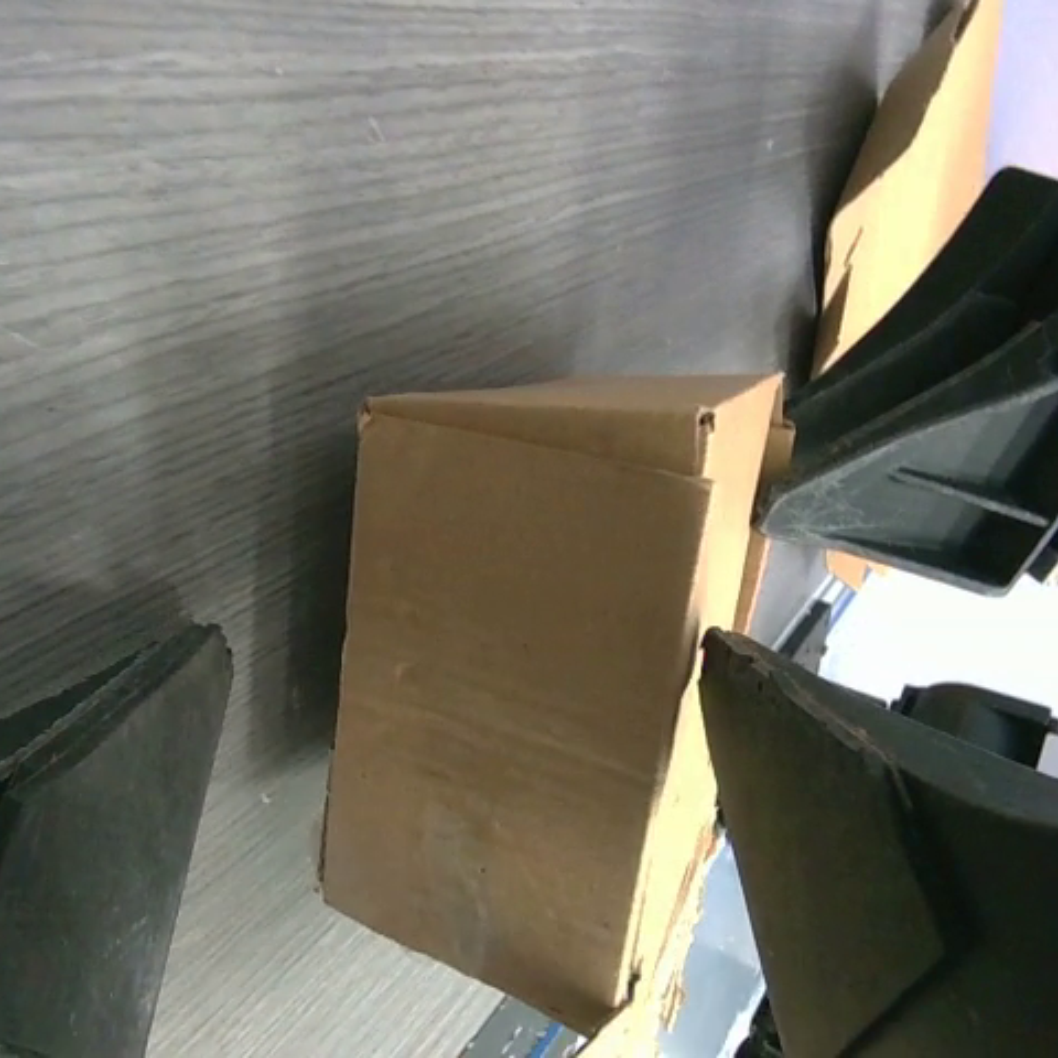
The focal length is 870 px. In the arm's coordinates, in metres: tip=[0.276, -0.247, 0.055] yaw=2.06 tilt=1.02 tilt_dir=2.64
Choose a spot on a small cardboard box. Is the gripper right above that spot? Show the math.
Small cardboard box: pixel (549, 545)
Going straight down, the gripper lands at: (460, 639)
Gap right in the picture ≈ 0.006 m
Gap up in the picture ≈ 0.020 m
Picture right, in the arm's axes = (cos(yaw), sin(yaw)) = (cos(2.06), sin(2.06)) = (-0.470, 0.883)
Picture up, in the arm's axes = (-sin(yaw), cos(yaw)) = (-0.883, -0.470)
Move = gap right · picture right + gap up · picture up = 0.006 · (-0.470, 0.883) + 0.020 · (-0.883, -0.470) = (-0.020, -0.004) m
Target = tip + move = (0.276, -0.247) + (-0.020, -0.004) = (0.256, -0.251) m
Length of the move = √((-0.020)² + (-0.004)²) = 0.02040 m
Lined up (within 0.02 m)? 0.02040 ≥ 0.02, so no
